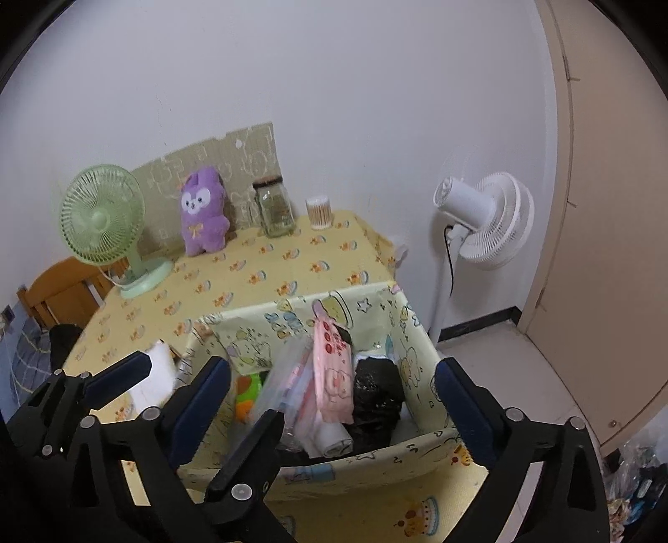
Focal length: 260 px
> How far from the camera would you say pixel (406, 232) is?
78.5 centimetres
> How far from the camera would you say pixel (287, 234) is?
60.7 centimetres
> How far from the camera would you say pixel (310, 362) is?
20.6 centimetres
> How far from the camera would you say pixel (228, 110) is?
50.4 centimetres
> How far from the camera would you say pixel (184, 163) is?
55.8 centimetres
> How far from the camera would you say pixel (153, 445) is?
5.1 centimetres
